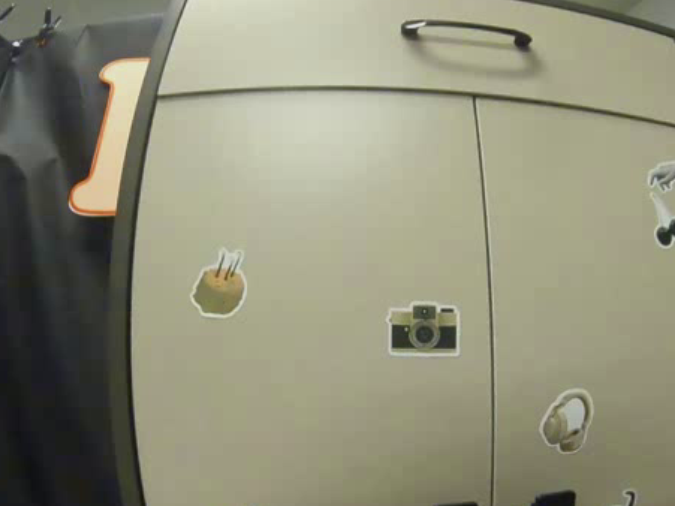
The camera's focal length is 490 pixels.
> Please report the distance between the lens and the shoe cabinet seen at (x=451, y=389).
about 29.2 centimeters
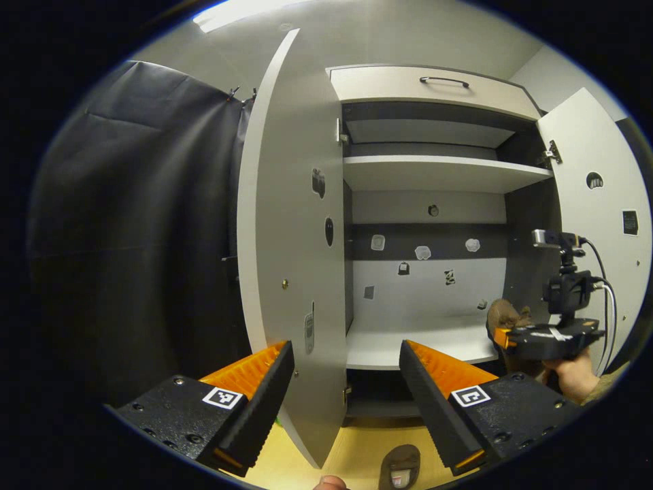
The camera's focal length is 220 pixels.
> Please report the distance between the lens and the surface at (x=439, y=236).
about 58.0 centimeters
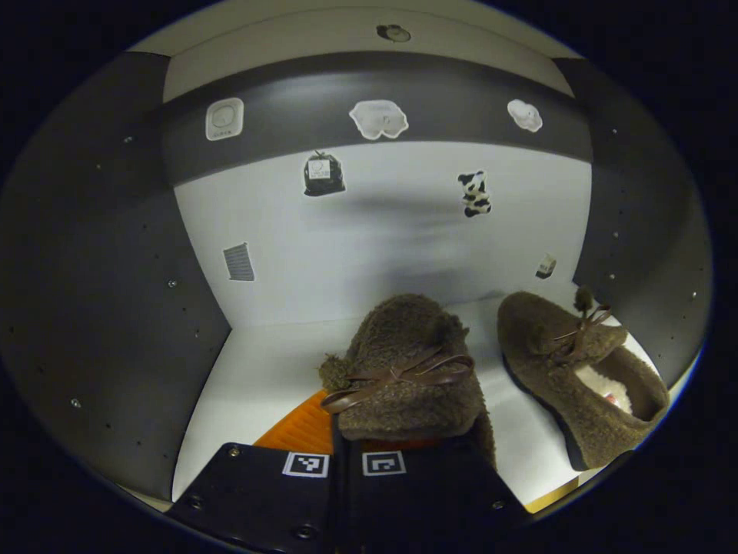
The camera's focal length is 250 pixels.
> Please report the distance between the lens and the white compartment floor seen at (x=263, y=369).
about 21.6 centimeters
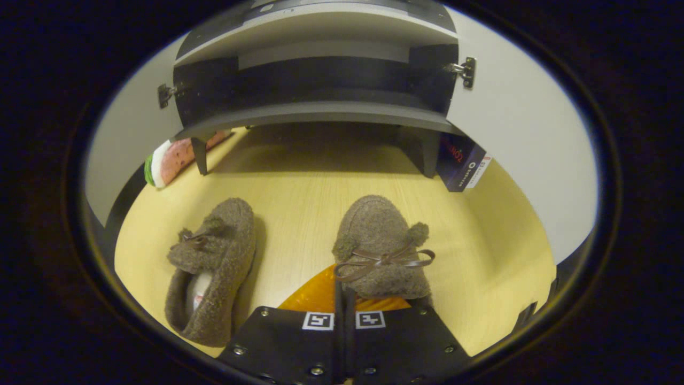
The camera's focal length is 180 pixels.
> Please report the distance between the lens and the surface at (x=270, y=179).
about 28.1 centimeters
